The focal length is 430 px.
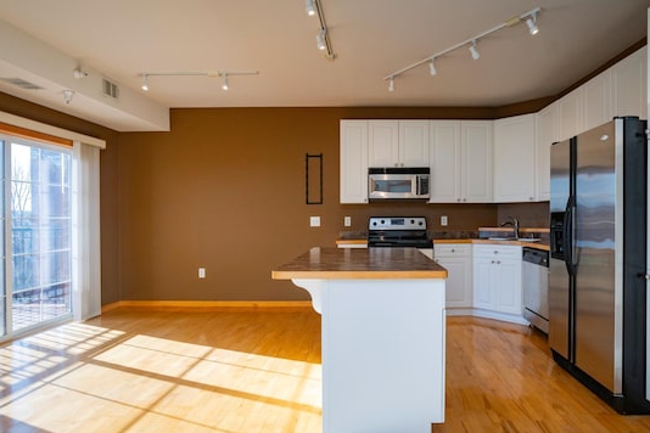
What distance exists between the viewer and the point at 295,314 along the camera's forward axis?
4.95 metres

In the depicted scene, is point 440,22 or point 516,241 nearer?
point 440,22

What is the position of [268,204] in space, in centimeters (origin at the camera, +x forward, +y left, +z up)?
(531, 70, 15)

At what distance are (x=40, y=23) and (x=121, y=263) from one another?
3.22m

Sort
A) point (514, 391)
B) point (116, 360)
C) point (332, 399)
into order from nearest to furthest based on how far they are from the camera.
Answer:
point (332, 399), point (514, 391), point (116, 360)

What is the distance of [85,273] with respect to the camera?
4.72 m

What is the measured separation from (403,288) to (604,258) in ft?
4.42

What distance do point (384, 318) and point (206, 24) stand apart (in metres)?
2.26

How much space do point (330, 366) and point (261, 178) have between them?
3.46 meters

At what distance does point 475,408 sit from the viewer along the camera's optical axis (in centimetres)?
254

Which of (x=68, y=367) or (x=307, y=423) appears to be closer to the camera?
(x=307, y=423)

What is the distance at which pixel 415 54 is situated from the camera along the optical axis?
342 centimetres

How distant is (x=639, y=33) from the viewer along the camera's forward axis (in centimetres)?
301

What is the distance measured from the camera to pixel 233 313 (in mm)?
5006

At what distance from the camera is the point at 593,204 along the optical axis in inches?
105

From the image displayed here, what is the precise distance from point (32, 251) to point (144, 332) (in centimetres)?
137

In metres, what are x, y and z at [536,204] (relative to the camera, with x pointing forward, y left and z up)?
(4.79, -2.38, 0.13)

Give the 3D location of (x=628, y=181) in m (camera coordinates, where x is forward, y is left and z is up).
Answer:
(2.44, -1.75, 0.20)

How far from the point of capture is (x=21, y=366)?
127 inches

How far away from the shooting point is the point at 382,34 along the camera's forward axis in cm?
304

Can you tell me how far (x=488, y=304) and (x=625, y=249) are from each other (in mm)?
2333

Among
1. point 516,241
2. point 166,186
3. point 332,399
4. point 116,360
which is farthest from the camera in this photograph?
point 166,186

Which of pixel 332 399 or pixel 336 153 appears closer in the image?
pixel 332 399
